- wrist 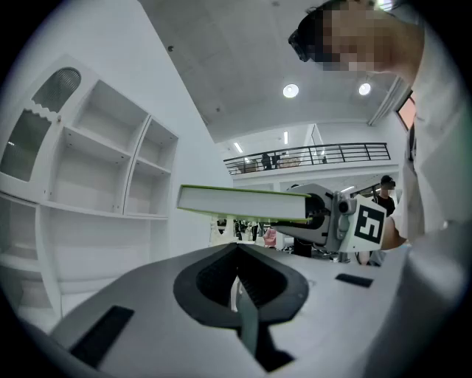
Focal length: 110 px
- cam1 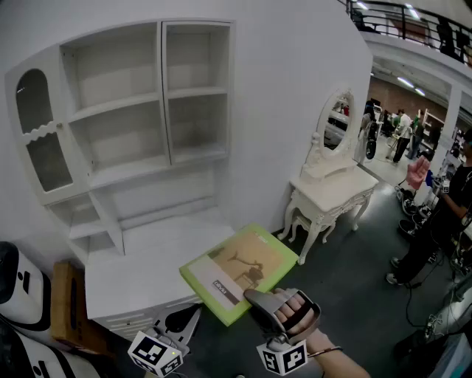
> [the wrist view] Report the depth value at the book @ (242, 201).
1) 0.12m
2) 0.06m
1
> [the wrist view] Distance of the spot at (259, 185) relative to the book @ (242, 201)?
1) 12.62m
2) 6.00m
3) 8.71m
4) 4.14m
4
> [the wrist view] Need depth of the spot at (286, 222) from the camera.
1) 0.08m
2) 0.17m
2
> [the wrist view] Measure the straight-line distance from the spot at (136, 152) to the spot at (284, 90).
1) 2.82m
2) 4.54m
2
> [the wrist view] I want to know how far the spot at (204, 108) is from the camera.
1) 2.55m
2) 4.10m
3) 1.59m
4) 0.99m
2
